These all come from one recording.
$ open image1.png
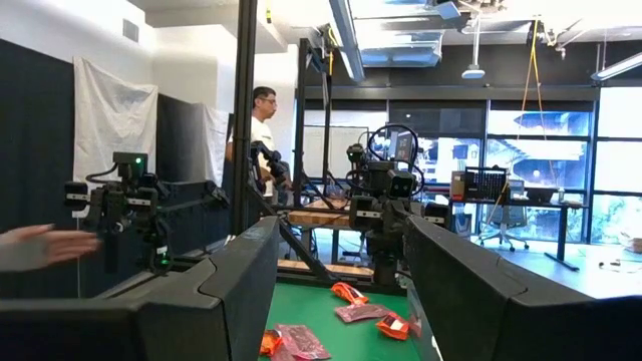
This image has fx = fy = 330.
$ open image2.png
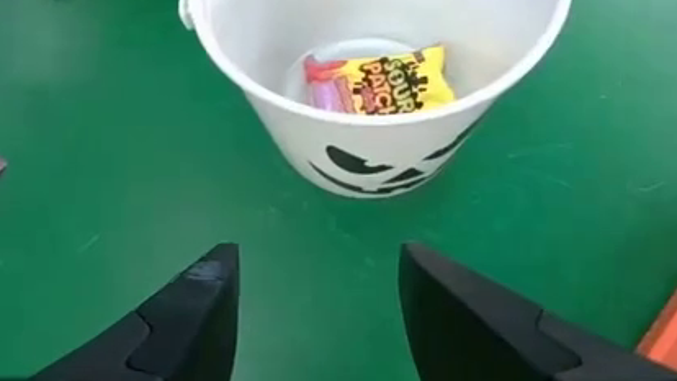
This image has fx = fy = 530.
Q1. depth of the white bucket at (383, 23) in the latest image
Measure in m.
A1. 0.32 metres

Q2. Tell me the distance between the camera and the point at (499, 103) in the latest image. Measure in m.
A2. 0.32 metres

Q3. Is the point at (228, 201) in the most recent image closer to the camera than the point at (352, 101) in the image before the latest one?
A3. yep

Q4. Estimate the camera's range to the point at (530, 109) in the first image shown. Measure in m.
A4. 3.95 metres

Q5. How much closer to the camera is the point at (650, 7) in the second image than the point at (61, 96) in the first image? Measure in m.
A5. 1.60 metres

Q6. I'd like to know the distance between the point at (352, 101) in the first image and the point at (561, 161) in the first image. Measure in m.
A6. 2.65 metres

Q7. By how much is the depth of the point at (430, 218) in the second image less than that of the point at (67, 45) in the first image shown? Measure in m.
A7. 1.92 metres

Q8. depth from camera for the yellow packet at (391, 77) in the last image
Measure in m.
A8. 0.30 metres

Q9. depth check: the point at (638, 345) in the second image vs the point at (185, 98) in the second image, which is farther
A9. the point at (185, 98) in the second image

